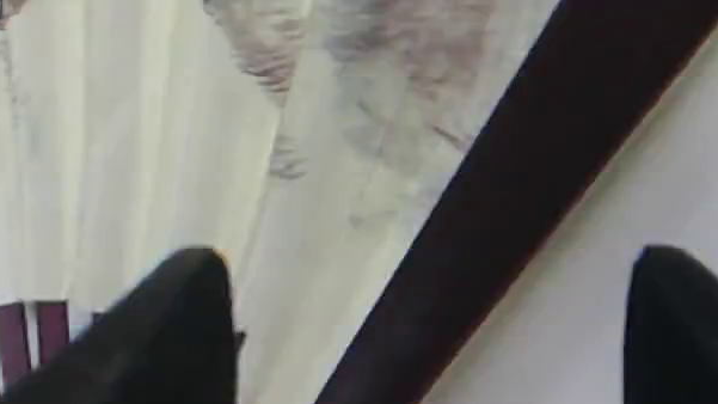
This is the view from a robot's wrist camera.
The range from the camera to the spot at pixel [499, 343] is 0.177 m.
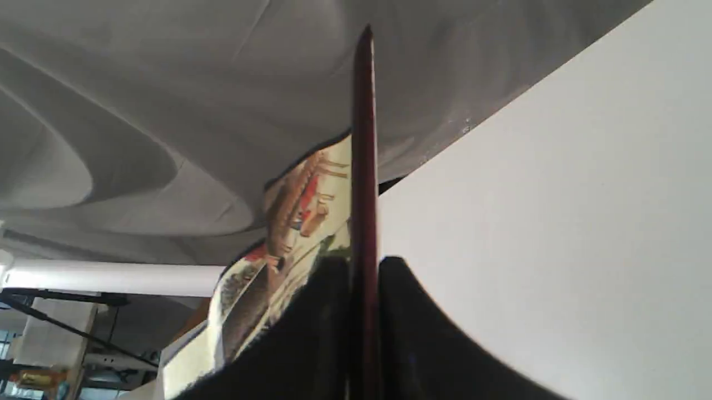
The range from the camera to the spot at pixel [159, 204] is 2.152 m.
